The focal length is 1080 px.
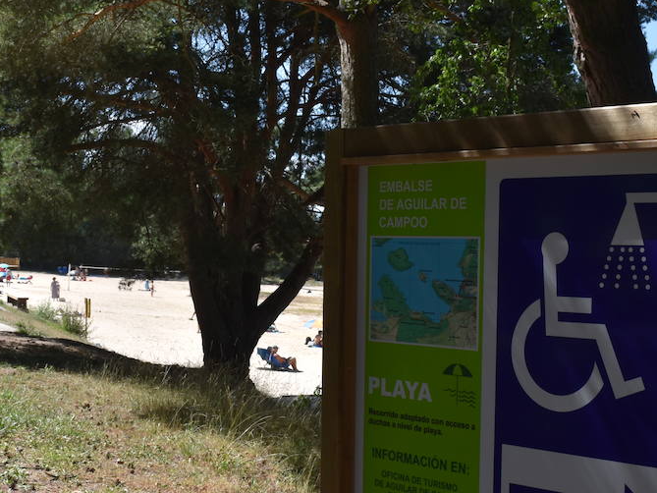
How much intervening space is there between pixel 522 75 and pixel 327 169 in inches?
242

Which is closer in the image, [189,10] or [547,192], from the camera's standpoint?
[547,192]

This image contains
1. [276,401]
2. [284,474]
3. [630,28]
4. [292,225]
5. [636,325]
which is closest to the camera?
[636,325]

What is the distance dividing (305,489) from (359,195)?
530 centimetres

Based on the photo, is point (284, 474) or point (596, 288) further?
point (284, 474)

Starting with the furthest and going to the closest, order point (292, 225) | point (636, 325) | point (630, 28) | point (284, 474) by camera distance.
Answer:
point (292, 225)
point (284, 474)
point (630, 28)
point (636, 325)

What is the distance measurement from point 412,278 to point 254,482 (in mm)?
5562

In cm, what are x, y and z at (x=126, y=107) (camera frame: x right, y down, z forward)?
(-296, -203, 1576)

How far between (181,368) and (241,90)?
512cm

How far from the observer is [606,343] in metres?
3.15

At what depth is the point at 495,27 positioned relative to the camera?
977 cm

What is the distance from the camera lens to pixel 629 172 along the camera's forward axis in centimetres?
313

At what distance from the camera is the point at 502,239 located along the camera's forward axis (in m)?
3.39

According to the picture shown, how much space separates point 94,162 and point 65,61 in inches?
104

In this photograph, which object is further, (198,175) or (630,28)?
(198,175)

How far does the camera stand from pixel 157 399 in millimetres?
12311

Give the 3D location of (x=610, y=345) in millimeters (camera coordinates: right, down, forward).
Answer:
(801, 283, 3142)

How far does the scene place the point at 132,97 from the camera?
621 inches

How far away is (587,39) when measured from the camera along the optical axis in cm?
621

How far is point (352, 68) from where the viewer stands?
1065 cm

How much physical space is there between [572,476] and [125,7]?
428 inches

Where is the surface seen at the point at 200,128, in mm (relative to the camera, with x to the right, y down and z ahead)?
(-1792, -1654, 15148)

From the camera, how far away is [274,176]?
17.0 m
